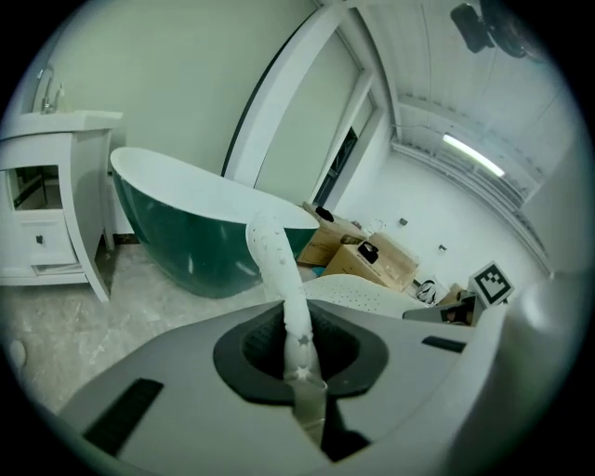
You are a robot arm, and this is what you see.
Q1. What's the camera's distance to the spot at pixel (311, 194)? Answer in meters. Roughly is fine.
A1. 1.8

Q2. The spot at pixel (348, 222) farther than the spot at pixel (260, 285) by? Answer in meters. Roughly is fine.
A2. 0.6

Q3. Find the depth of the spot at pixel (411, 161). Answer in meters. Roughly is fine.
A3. 2.6

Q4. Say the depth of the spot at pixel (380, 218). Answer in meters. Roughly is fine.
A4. 3.1

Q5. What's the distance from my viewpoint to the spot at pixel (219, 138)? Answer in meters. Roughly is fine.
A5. 0.9

